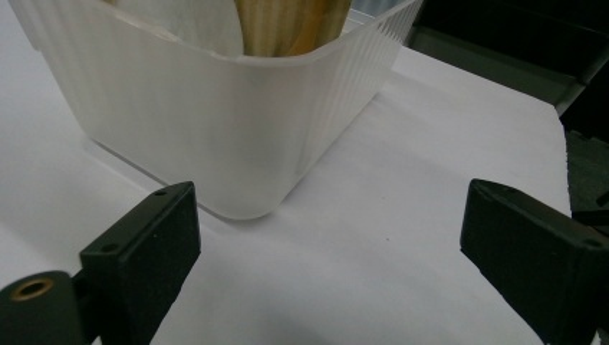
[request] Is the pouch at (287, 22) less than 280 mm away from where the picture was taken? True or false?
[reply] True
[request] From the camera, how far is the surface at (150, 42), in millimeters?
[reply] 98 mm or so.
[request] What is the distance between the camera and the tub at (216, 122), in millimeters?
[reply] Approximately 110 mm.
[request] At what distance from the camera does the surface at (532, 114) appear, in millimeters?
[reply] It's 335 mm away.
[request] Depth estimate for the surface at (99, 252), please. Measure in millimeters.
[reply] I'd say 57 mm.
